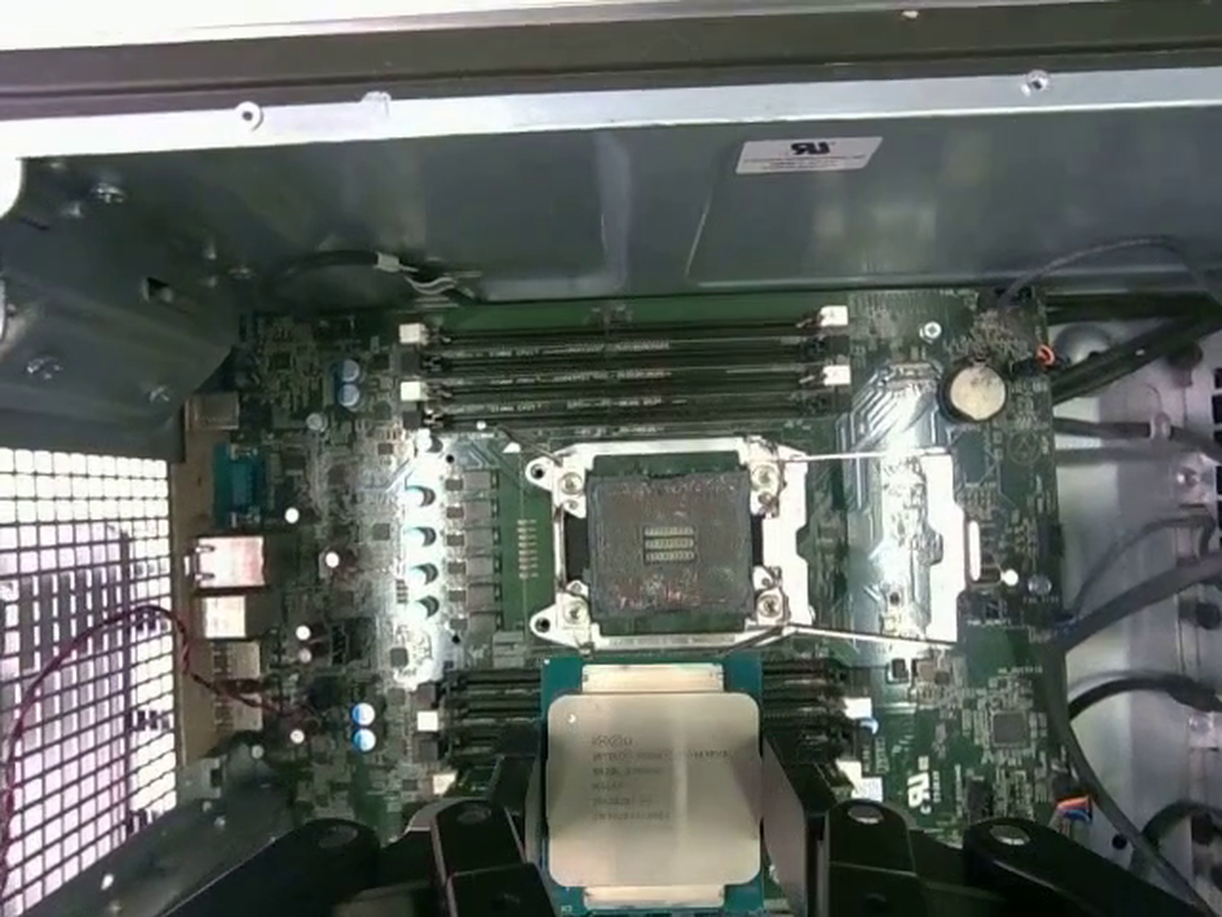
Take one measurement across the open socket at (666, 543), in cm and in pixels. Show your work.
Real size ≈ 8.6 cm
Opposite edges: (557, 548), (795, 539)
Size in the image = √((795 − 557)² + (548 − 539)²) = 238 px
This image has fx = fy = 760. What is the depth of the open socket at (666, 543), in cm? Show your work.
Distance = focal length × real size ÷ size in the image = 760 × 8.6 ÷ 238 = 27.5 cm
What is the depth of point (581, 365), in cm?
27.9
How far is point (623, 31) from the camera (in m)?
0.13
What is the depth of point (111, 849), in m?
0.21
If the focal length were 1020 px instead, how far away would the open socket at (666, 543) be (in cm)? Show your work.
Distance = focal length × real size ÷ size in the image = 1020 × 8.6 ÷ 238 = 36.9 cm
